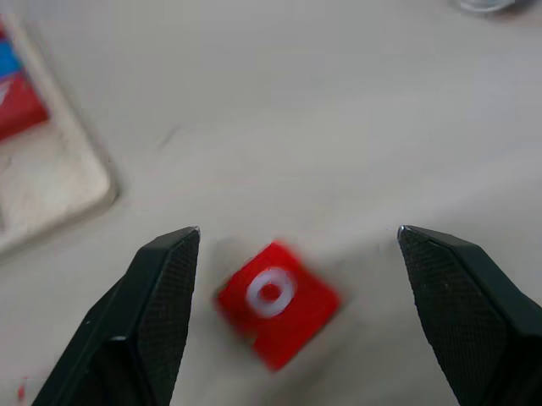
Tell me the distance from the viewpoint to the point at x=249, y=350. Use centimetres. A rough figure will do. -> 10 cm
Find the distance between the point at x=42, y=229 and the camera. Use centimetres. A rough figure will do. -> 12 cm
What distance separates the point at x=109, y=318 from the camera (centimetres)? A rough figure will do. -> 6 cm
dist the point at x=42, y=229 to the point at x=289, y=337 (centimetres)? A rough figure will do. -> 10 cm
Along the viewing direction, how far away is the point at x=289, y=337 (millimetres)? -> 96 mm
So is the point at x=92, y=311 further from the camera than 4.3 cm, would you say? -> yes
